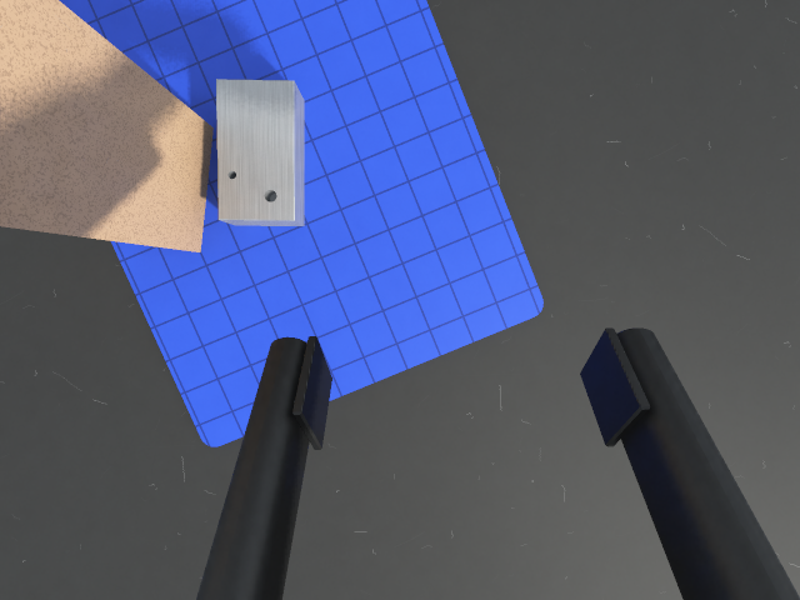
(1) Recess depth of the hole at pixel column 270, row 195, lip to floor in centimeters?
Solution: 1
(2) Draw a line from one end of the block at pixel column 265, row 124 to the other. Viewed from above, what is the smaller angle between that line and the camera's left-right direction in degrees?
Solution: 89
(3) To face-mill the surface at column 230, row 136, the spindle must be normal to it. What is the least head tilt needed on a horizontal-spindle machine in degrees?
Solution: 90
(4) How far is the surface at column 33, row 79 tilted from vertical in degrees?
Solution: 0
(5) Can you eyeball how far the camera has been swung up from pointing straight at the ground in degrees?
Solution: 3
